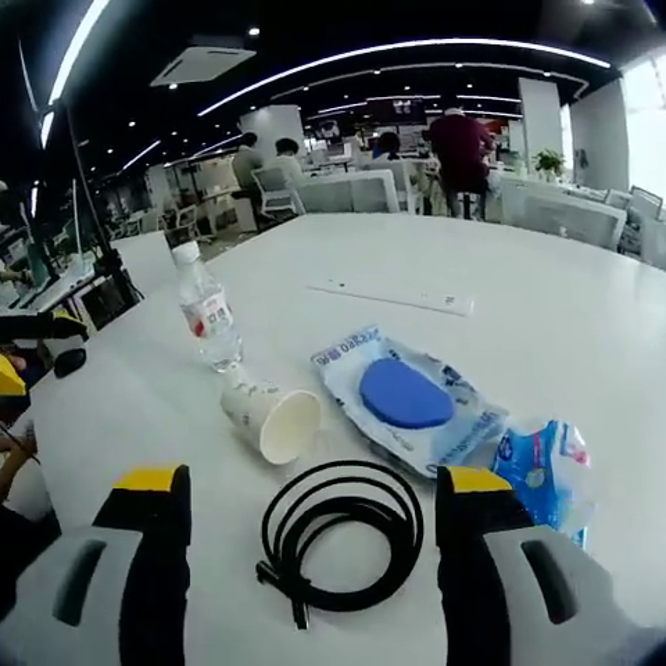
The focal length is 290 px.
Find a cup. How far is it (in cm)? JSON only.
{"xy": [276, 419], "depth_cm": 24.9}
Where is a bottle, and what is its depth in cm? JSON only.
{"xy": [203, 297], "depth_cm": 34.4}
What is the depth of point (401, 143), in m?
2.599
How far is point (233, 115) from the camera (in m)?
4.156
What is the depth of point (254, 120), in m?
4.057
